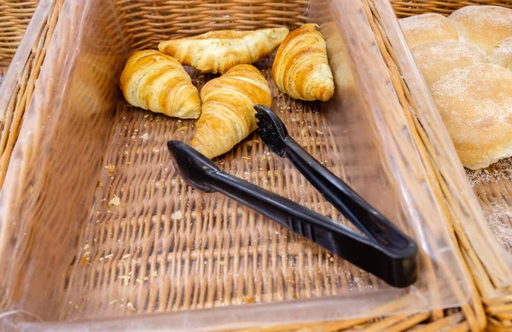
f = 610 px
What's the range from the camera to the black plastic tongs at x=302, y=219 (centimeters)? About 47.6 centimeters from the camera.
The tong tip at x=191, y=165 — depth (centimeters)? Approximately 56.0 centimeters.
I'm wondering how far the baked pastry at x=224, y=48 is from the white bread at x=445, y=58. (Unit: centimeters) Around 24.2 centimeters.
